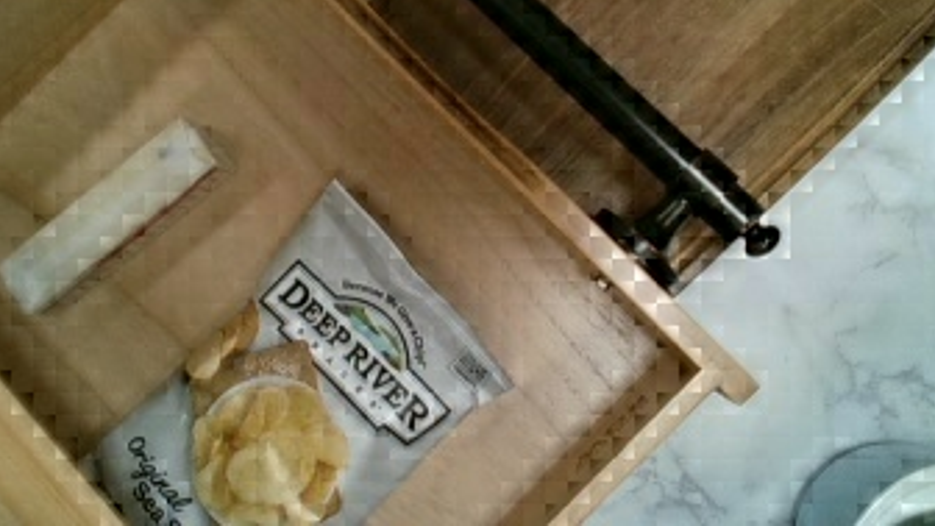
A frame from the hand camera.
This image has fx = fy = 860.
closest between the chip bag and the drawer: The chip bag
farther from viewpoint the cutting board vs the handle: The cutting board
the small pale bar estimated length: 0.121 m
